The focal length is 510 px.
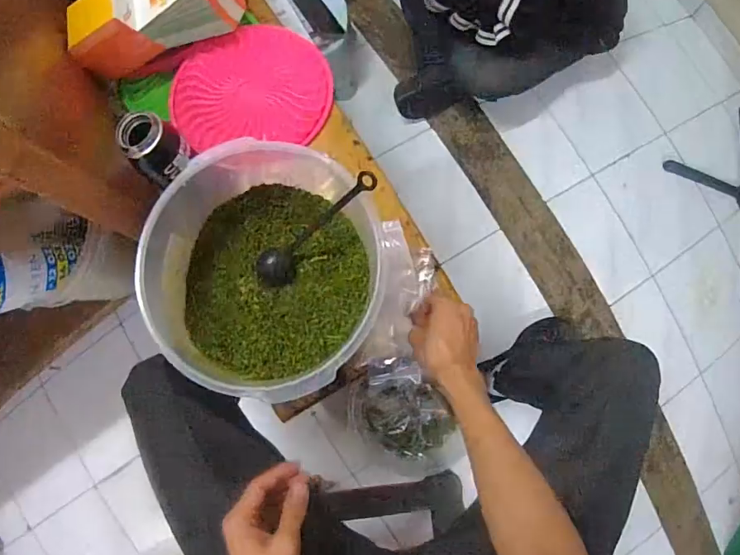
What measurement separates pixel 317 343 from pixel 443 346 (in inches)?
5.78

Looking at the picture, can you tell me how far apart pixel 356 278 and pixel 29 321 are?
3.221 feet

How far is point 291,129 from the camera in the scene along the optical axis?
711 millimetres

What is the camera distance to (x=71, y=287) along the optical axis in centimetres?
76.4

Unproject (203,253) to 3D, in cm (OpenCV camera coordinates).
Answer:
(-20.3, -3.3, 60.3)

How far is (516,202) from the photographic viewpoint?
118.9cm

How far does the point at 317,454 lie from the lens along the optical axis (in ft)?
3.767

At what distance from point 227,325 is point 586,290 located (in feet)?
3.016

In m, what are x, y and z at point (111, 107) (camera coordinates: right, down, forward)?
(-0.426, -0.294, 0.739)

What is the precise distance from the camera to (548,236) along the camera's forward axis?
117.8cm

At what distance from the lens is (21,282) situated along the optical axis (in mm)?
699

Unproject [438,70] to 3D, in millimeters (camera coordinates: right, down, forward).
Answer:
(160, -508, 1162)

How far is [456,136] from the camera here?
3.987ft

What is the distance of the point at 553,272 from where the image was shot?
1163 millimetres

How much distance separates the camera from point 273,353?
54.0 cm
